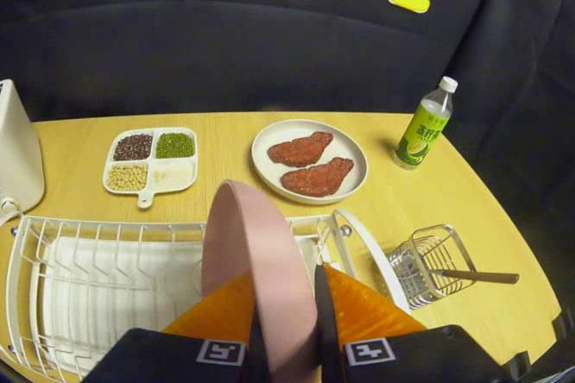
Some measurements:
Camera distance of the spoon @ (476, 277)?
About 23.7 cm from the camera.
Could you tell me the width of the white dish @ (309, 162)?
It's about 20.1 cm across.
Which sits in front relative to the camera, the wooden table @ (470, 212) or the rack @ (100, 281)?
The rack is nearer.
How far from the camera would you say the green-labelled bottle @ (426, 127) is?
Depth: 45.6 cm.
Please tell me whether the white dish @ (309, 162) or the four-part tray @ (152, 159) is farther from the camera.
the white dish
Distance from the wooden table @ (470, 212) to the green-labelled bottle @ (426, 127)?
About 21.2 cm.
